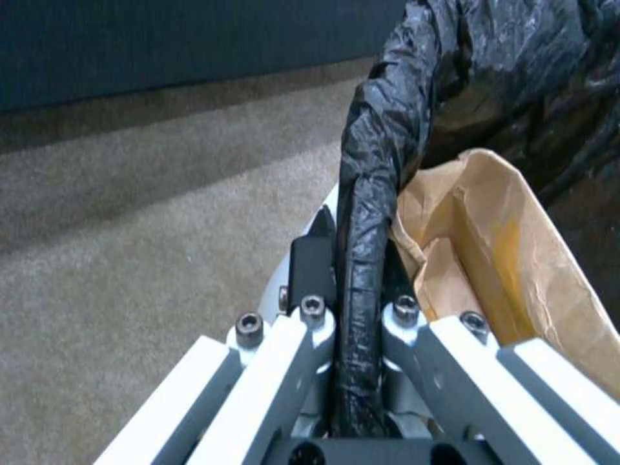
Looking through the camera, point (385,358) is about ninety-two millimetres away.
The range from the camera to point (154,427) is sixty-five millimetres.
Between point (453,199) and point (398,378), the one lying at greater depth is point (453,199).
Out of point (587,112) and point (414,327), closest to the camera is point (414,327).
